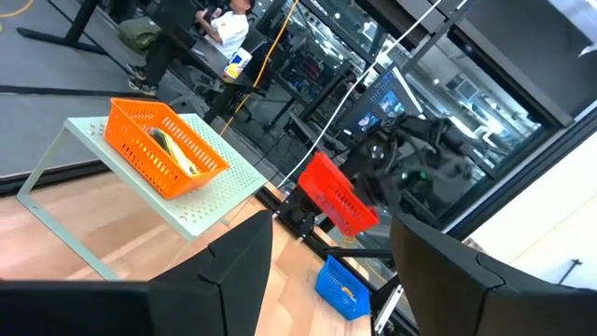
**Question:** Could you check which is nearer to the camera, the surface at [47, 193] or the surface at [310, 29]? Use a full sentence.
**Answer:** Between the surface at [47, 193] and the surface at [310, 29], the one closer to the camera is the surface at [47, 193].

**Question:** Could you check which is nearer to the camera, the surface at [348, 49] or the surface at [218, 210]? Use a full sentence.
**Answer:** Between the surface at [348, 49] and the surface at [218, 210], the one closer to the camera is the surface at [218, 210].

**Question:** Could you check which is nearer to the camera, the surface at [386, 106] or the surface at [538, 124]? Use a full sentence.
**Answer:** Between the surface at [386, 106] and the surface at [538, 124], the one closer to the camera is the surface at [386, 106].

